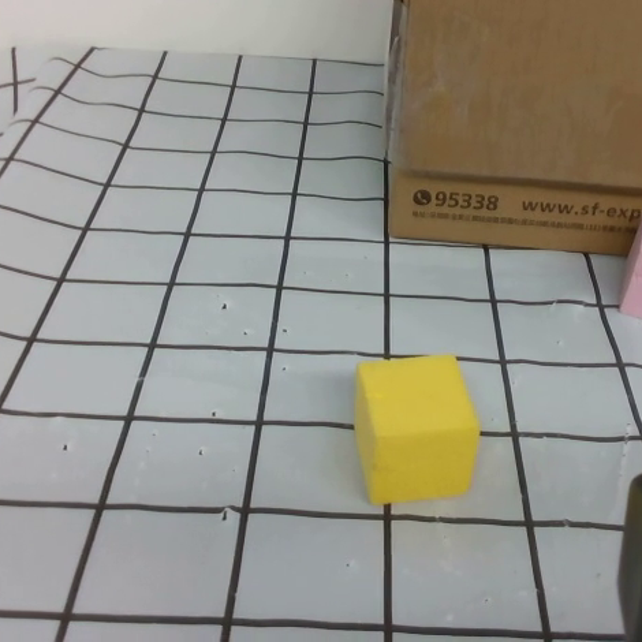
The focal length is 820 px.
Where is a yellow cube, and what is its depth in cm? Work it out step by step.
Location: (414, 426)
Endpoints: (410, 356), (423, 499)
Size in the image = √((423 - 410)² + (499 - 356)²) = 144 px
Real size ≈ 5.2 cm
Distance from the camera = focal length · real size / size in the image = 820 · 5.2 / 144 = 29.6 cm
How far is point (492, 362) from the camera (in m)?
0.359
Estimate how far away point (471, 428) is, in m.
0.281
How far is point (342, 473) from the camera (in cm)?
31.0
